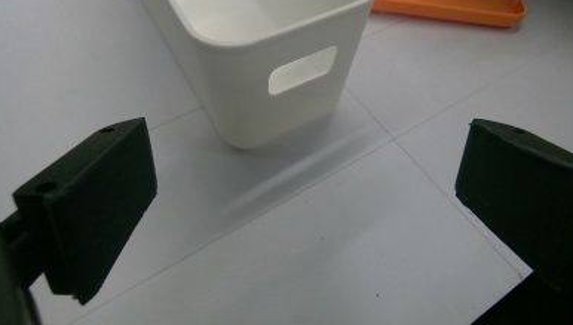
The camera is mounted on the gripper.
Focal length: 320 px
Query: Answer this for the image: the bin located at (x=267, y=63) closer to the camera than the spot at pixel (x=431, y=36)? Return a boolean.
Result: true
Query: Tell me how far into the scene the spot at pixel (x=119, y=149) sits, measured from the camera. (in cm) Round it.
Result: 8 centimetres
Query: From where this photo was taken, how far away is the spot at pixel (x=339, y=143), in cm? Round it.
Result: 22 centimetres
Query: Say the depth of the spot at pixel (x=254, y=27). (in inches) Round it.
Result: 11 inches
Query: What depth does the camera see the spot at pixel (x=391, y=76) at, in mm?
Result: 252 millimetres
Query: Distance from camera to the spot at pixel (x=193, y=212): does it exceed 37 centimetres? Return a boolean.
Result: false
